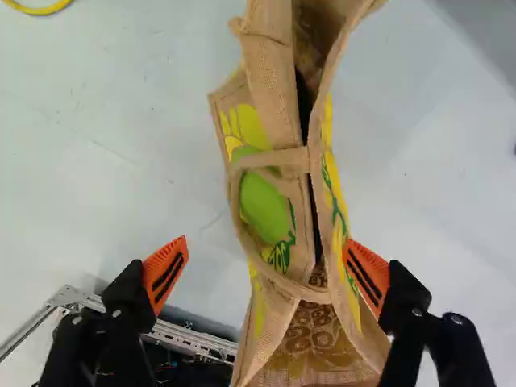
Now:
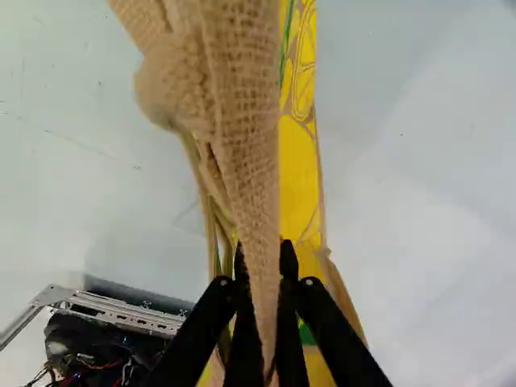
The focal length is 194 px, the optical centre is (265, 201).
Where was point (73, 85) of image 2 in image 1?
[128, 106]
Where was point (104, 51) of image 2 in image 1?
[161, 81]
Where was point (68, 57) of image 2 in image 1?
[128, 82]
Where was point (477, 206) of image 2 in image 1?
[471, 240]
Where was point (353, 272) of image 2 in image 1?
hidden
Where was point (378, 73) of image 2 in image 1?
[389, 121]
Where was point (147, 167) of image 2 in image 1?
[181, 181]
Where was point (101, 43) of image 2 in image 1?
[160, 75]
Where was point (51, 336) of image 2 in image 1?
[61, 338]
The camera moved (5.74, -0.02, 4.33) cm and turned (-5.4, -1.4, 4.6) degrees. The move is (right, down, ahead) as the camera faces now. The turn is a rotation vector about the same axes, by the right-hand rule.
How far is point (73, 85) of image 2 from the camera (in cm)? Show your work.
In image 1: (128, 106)
Lens distortion: too large to triangulate
Depth by eye ~ 33.8 cm
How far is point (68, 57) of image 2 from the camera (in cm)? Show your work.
In image 1: (128, 82)
Lens distortion: too large to triangulate
Depth by eye ~ 31.9 cm
